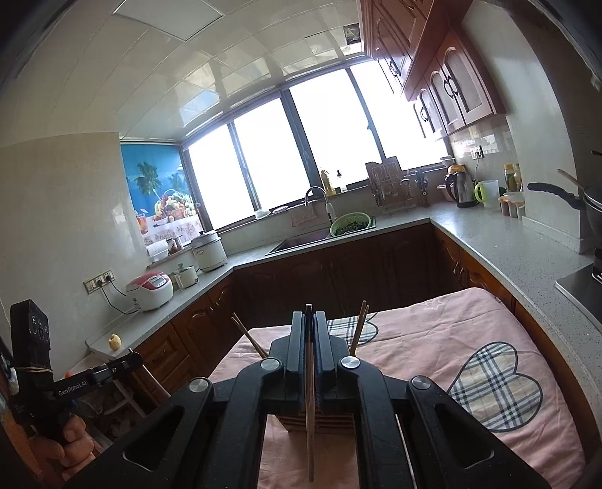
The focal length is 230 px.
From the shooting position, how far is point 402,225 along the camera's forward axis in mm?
1324

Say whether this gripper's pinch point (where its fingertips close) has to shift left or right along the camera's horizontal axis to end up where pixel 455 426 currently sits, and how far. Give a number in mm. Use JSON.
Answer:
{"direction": "right", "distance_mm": 41}

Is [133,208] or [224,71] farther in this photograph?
[133,208]

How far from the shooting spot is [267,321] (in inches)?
71.24

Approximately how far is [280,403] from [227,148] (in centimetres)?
257.3

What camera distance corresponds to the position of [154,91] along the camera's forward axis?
3.553 ft

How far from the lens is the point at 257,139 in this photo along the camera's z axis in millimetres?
2099

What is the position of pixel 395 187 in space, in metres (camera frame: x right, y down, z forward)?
(0.679, -0.531, 1.612)

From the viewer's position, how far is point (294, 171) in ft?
6.98

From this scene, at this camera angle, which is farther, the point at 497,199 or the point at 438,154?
the point at 438,154

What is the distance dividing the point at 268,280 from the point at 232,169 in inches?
52.80

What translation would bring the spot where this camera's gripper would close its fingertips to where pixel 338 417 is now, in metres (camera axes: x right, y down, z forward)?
(0.048, 0.205, 0.157)

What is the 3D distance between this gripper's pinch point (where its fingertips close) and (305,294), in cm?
153.0

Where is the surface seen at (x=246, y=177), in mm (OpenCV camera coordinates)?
(-610, -826, 2228)

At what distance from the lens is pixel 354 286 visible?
1.54 metres

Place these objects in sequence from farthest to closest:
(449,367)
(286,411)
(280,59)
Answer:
(280,59) > (449,367) > (286,411)

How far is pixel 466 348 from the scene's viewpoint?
36.7 centimetres

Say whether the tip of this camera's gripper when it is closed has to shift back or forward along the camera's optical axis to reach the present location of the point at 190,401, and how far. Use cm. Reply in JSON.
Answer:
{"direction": "back", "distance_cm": 7.7}

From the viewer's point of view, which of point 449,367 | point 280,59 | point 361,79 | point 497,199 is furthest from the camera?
point 361,79

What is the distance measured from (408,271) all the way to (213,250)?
4.890ft

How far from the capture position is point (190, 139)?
2.18 metres

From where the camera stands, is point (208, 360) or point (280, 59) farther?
point (280, 59)

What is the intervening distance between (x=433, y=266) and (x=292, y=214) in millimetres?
1264

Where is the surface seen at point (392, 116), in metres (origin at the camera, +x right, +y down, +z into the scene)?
(0.797, -1.292, 1.722)

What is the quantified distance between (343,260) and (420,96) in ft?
4.38

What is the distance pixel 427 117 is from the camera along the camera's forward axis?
4.161 ft

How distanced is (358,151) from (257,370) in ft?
7.10
